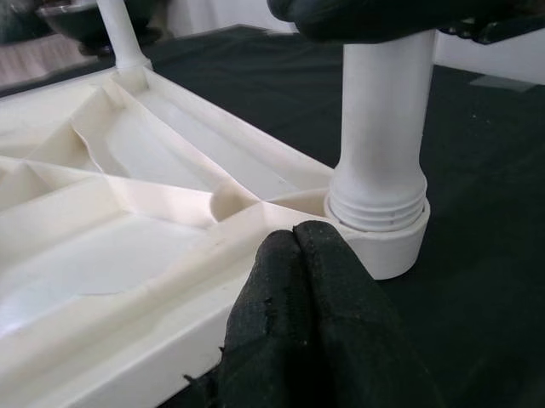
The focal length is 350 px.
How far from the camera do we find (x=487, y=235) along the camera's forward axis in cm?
23.0

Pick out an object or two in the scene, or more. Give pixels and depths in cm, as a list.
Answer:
- collar [379, 213]: 18.6 cm

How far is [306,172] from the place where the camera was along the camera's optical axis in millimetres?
250

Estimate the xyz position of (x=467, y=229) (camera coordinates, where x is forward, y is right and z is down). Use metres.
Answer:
(0.235, 0.131, 0.018)

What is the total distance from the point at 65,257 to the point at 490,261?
28.3 centimetres

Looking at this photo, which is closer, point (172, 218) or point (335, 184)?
point (335, 184)

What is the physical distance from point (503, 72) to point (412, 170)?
1.215ft

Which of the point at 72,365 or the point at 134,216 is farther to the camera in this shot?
the point at 134,216

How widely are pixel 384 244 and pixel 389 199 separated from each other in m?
0.026

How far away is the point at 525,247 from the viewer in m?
0.218

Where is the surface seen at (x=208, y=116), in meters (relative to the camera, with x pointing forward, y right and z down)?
(0.373, -0.072, -0.094)

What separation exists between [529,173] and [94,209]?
0.348 metres

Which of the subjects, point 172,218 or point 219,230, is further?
point 172,218

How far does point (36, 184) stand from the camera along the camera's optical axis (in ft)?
0.940

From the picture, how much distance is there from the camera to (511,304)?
0.189 m

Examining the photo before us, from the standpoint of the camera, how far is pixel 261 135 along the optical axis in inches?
11.57

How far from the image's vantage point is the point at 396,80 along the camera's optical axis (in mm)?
148

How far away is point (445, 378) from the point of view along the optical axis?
6.41 inches
